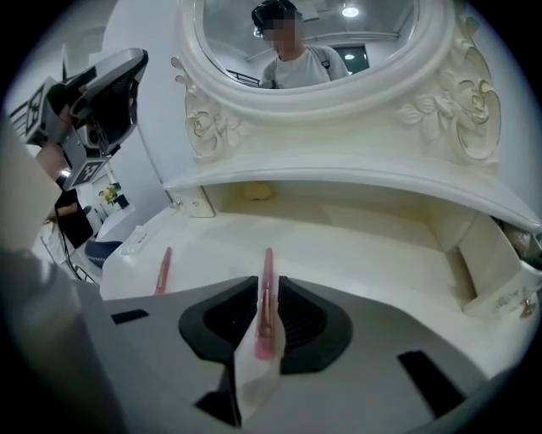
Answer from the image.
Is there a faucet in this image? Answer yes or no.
No
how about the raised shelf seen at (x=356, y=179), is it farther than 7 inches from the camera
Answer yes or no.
No
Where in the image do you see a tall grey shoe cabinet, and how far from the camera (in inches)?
Not in this picture
